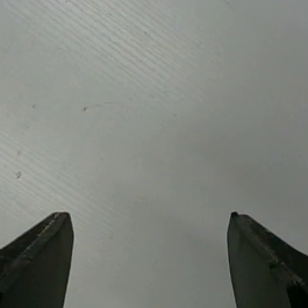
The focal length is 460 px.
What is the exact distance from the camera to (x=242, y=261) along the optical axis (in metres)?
0.12

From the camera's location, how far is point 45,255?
0.381 ft

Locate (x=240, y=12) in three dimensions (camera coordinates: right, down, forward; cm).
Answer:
(5.8, -9.5, 30.9)

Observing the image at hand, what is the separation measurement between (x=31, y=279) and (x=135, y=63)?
0.759 ft

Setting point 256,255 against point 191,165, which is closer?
point 256,255

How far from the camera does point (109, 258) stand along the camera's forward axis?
330 mm

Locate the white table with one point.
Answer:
[129, 22]

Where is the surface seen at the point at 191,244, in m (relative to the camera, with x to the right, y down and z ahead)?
(0.026, 0.065, 0.327)

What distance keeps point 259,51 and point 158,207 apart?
128mm

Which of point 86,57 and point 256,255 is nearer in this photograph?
point 256,255

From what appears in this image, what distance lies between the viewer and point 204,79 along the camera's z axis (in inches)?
12.39

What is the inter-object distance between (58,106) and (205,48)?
0.356ft

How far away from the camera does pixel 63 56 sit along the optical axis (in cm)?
31.6

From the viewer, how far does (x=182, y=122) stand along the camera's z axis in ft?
1.04

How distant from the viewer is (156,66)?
0.32 m

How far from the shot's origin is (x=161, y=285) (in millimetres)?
331

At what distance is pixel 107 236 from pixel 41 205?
2.08 inches
